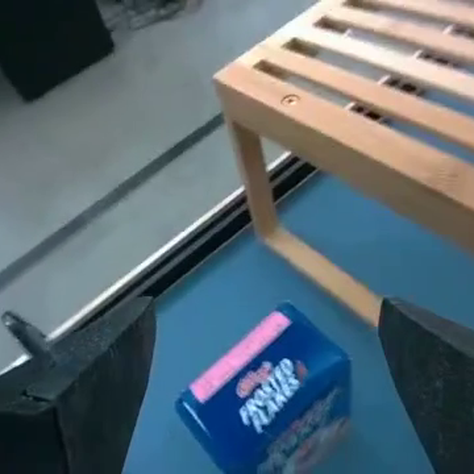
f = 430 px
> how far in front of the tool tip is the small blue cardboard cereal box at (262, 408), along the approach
4.8 centimetres
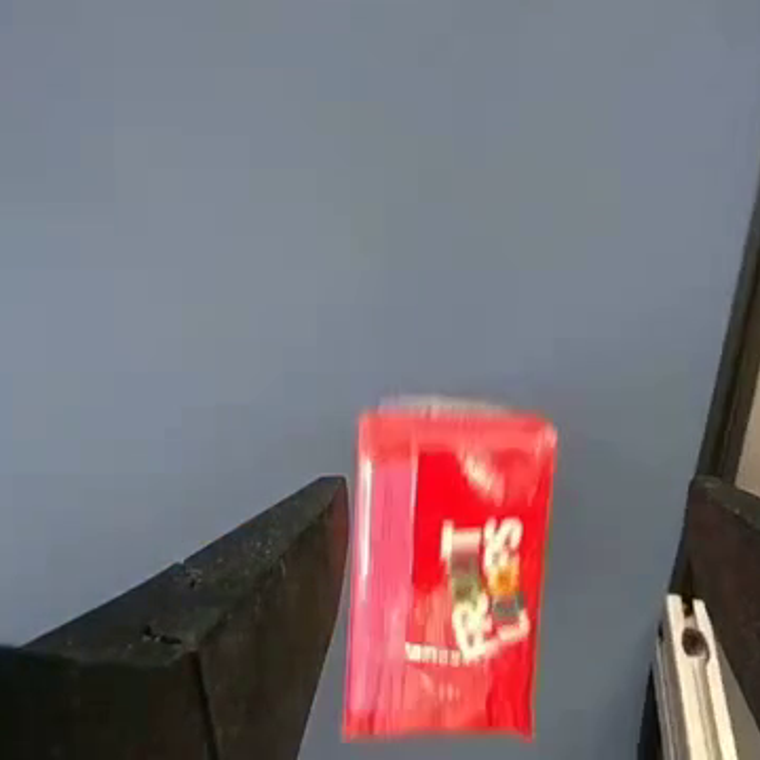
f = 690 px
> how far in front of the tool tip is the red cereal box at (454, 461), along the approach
4.5 centimetres
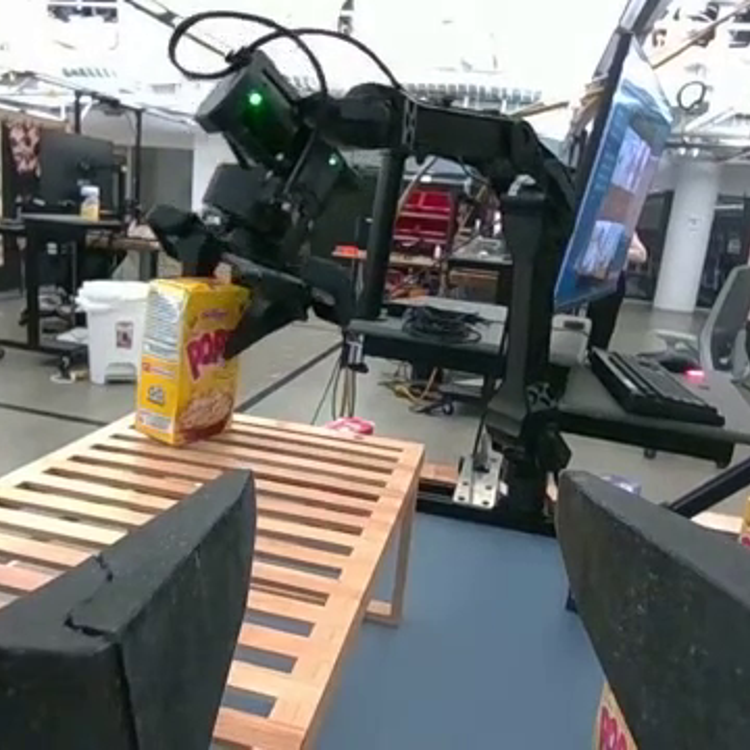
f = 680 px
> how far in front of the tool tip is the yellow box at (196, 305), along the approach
39.6 centimetres
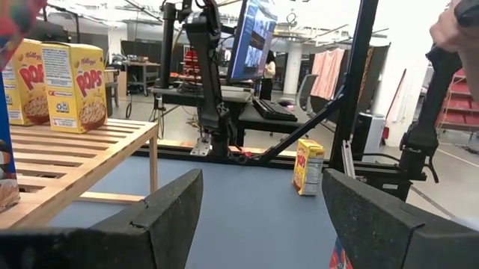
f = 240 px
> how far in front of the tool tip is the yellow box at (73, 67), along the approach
23.7 centimetres
